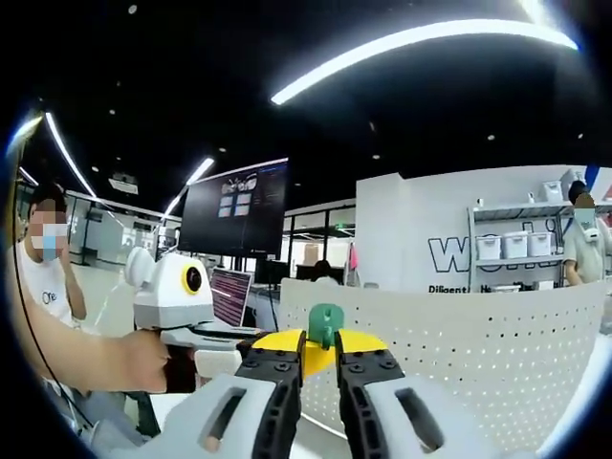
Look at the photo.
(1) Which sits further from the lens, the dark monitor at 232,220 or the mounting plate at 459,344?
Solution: the dark monitor
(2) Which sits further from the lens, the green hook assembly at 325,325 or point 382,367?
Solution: the green hook assembly at 325,325
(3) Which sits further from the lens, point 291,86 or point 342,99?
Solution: point 342,99
